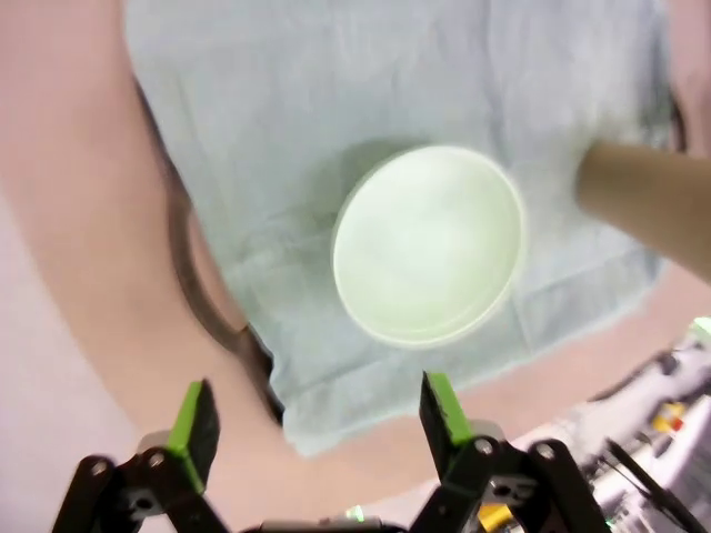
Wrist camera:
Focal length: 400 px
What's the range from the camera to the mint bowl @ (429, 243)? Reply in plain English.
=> It's roughly 0.249 meters from the lens.
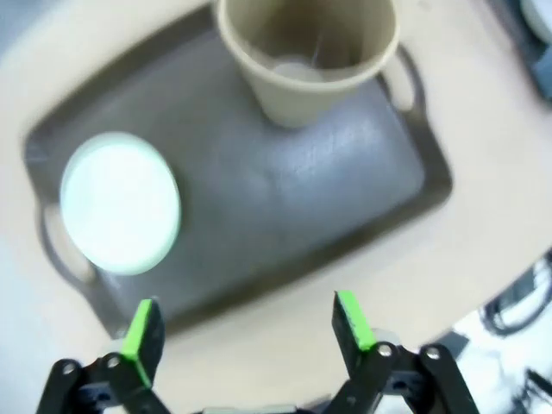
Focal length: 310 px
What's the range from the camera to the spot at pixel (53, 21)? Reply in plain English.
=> It's roughly 0.280 meters from the lens.
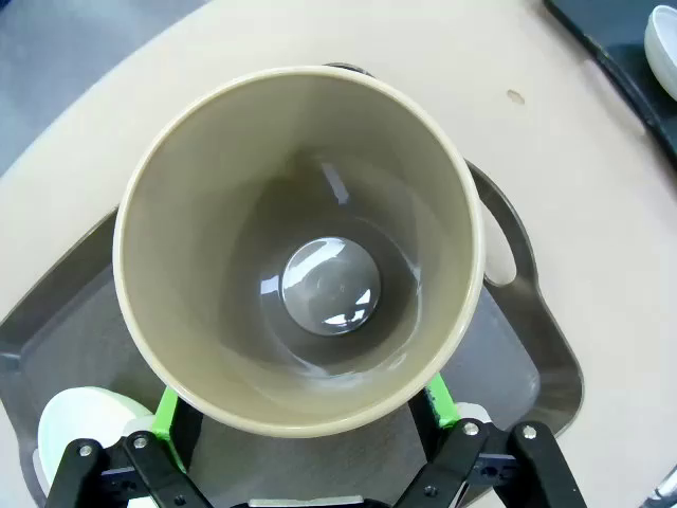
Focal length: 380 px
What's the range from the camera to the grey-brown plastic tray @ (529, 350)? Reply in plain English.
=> It's roughly 0.227 meters from the lens.
